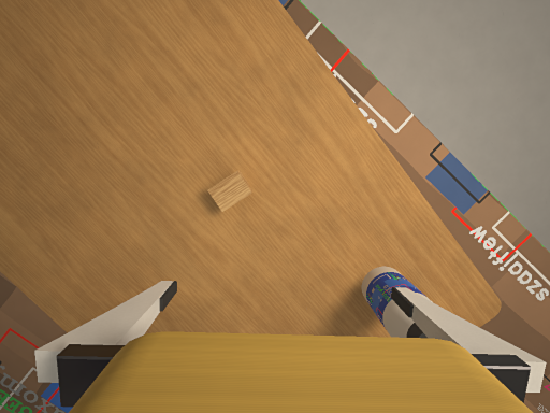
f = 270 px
Question: Report the depth value at point column 533, row 6. Don't use digits.
Answer: thirty-three inches

Question: How far off is the bottle located at column 385, row 307 from whoever took this picture? Don't use digits.
Answer: nine inches

Question: Work out which of point column 515, row 116 and the block located at column 230, row 190 is closer to the camera.
Answer: the block located at column 230, row 190

Question: What is the distance between the camera and point column 5, row 369? Don't use digits.
Answer: twelve inches

Question: From where this photo was taken, how far away is point column 32, row 328? Don't use digits.
Answer: twelve inches

Question: Does point column 68, row 251 fall at a range of less than 5.3 inches from the camera? (yes/no)
Answer: no

